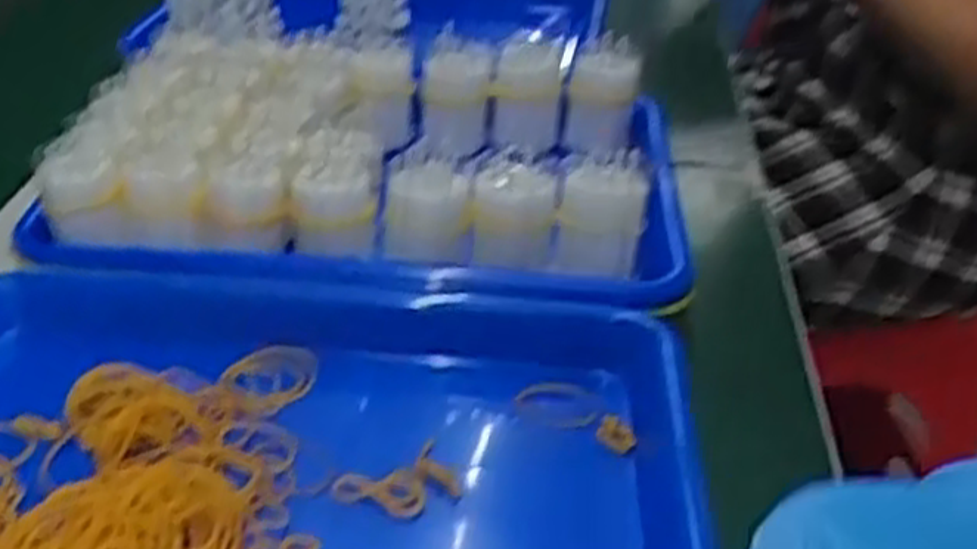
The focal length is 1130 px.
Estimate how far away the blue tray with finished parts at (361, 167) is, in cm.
64.6
